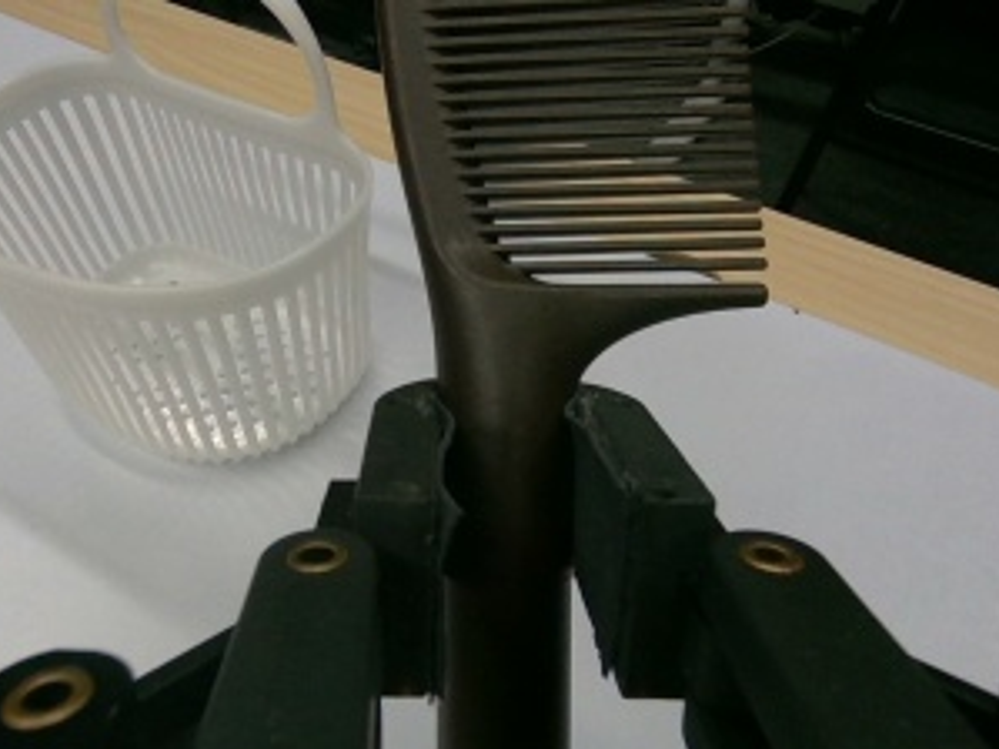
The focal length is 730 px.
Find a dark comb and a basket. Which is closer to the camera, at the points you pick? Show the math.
Dark comb: pixel (576, 125), depth ≈ 8.4 cm
Basket: pixel (145, 208), depth ≈ 29.4 cm
Depths: 8.4 < 29.4
Closer to the camera: dark comb
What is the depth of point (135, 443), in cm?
25.9
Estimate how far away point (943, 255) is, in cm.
128.7
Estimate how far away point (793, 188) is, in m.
1.02
